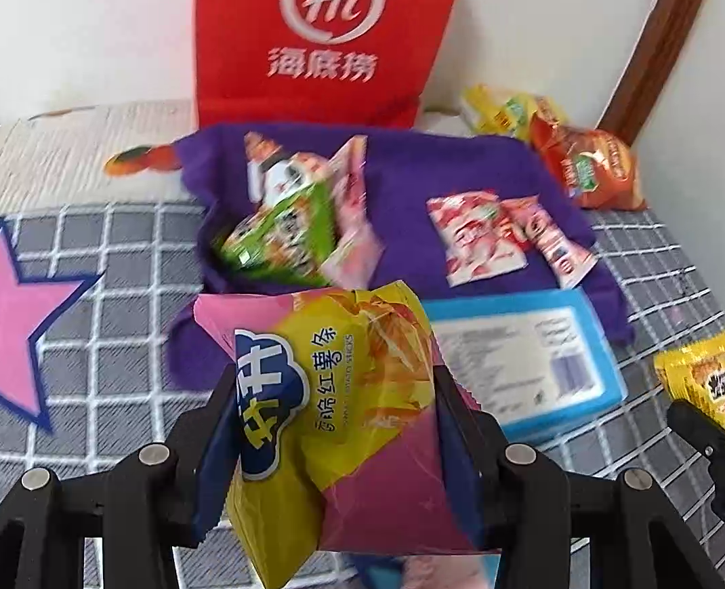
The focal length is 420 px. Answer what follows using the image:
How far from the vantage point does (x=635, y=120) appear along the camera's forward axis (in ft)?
1.960

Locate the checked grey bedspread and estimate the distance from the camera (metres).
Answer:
(70, 372), 0.212 metres

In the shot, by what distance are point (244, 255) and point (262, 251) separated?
0.46 inches

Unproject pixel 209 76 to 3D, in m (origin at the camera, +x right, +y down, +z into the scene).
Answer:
(-0.132, -0.189, 0.310)

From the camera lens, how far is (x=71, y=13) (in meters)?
0.279

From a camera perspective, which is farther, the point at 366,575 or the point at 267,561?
the point at 366,575

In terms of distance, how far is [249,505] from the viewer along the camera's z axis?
9.6cm

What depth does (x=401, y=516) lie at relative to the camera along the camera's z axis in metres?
0.099

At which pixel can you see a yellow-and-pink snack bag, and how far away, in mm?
[343, 407], 106 mm

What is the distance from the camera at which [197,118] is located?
0.342 metres

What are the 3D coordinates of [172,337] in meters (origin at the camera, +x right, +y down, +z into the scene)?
(-0.106, 0.025, 0.216)

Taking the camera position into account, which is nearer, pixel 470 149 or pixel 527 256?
pixel 527 256

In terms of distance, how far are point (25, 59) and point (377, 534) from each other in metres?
0.530

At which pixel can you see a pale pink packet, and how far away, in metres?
(442,576), 0.188 metres

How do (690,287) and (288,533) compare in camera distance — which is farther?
(690,287)

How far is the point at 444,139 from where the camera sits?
1.299ft

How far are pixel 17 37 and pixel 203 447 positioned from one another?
0.493 metres

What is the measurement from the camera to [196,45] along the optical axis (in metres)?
0.281

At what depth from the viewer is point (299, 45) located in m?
0.306

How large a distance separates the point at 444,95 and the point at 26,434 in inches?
23.38
